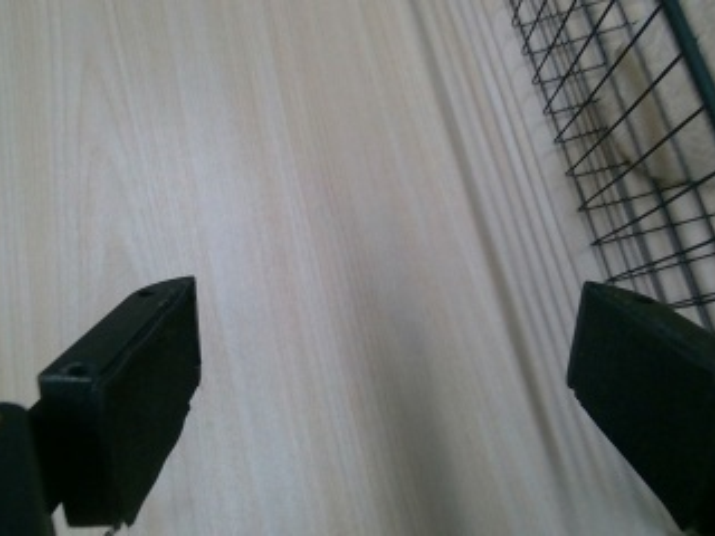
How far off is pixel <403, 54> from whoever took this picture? Close to 20 centimetres.
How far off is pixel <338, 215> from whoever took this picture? Close to 18 centimetres.
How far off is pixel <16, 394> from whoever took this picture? Close to 18 centimetres.
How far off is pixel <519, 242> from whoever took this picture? Close to 18 centimetres.
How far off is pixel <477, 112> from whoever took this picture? Close to 19 centimetres.
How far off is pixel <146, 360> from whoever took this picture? Close to 7 centimetres.
